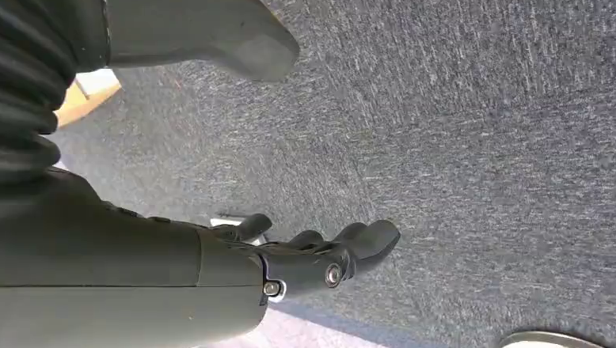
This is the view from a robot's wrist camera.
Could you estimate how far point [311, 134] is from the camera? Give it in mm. About 910 millimeters.
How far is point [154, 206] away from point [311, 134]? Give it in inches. 54.2 inches
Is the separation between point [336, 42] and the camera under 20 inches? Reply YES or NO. NO
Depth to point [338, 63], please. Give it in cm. I'd say 74.8 centimeters.
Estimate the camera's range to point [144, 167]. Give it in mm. Roughly 1701 millimeters from the viewpoint.
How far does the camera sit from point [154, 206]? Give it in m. It's 1.928 meters away.
